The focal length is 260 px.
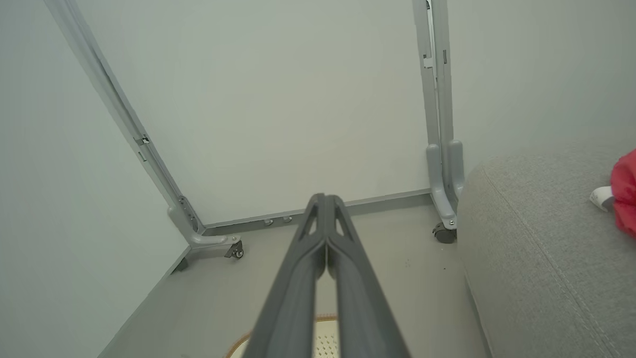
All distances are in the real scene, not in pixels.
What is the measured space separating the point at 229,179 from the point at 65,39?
1.995 ft

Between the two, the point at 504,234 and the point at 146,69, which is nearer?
the point at 504,234

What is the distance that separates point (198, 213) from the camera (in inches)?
42.03

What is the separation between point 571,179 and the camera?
1.063 ft

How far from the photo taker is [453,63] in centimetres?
69.4

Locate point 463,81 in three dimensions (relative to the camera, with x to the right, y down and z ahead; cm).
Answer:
(40.3, -27.1, 71.0)

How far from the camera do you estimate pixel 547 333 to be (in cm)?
23.6

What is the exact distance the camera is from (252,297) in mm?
775

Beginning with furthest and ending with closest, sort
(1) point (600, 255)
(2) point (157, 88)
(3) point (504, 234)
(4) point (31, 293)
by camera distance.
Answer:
(2) point (157, 88), (4) point (31, 293), (3) point (504, 234), (1) point (600, 255)

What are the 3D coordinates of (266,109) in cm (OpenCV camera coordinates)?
(-16.6, -22.3, 82.5)

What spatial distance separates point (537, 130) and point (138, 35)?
121.8cm

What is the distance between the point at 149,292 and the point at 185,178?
0.416 metres

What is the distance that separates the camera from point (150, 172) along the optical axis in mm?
864

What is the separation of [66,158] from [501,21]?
1156mm

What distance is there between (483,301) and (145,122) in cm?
108.5

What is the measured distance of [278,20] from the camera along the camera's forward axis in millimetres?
704

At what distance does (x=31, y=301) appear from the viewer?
51.0 cm

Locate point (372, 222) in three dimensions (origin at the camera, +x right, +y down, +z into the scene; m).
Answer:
(0.196, 0.156, 0.923)

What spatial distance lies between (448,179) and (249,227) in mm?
803

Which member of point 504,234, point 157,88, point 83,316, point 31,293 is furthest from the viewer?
point 157,88

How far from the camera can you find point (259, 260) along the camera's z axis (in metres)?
0.910

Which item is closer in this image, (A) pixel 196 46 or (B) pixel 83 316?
(B) pixel 83 316

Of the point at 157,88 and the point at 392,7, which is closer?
the point at 392,7
